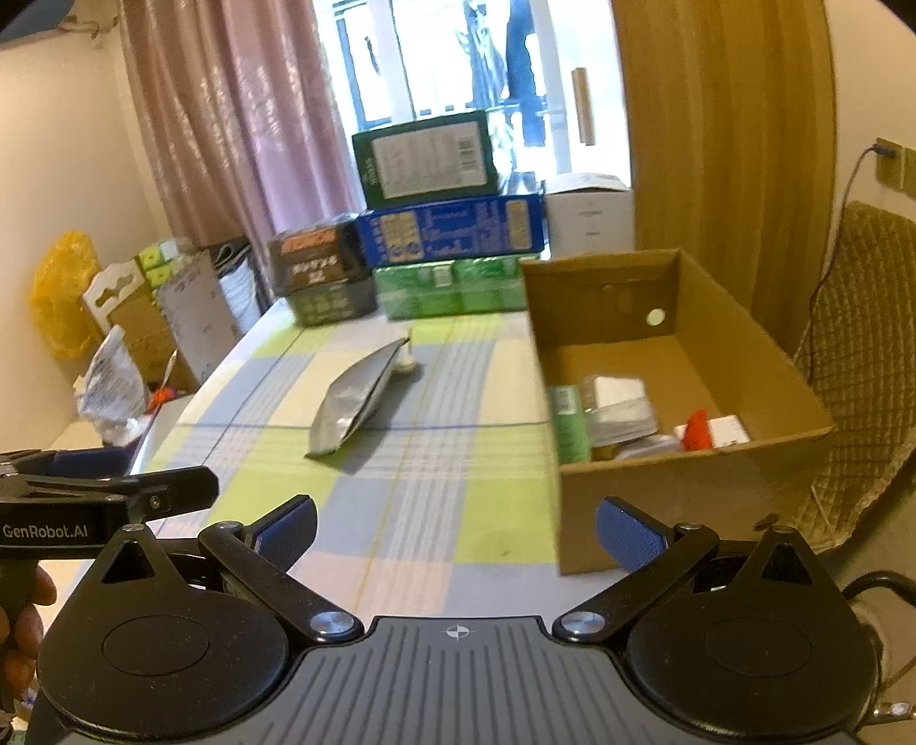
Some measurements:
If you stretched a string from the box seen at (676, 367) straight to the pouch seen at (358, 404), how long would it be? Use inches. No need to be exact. ~15 in
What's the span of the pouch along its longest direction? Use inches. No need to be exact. ~7 in
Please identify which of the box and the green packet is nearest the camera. the green packet
